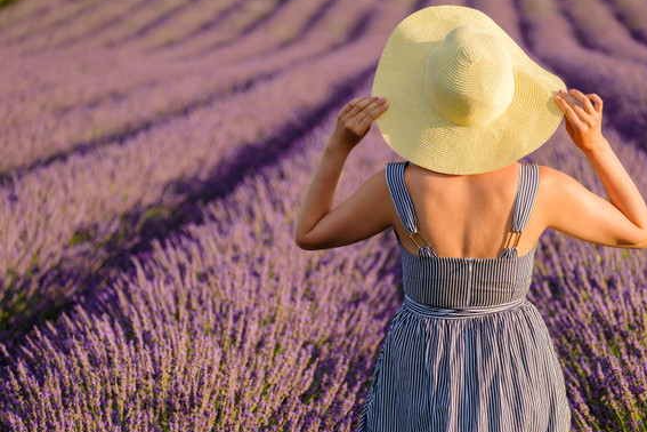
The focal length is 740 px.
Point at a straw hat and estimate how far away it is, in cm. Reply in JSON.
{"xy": [461, 94], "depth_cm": 157.3}
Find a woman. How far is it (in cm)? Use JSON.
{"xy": [469, 236], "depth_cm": 171.6}
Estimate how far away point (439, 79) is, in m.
1.59
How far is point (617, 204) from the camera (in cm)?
174.5
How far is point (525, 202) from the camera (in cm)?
165.3
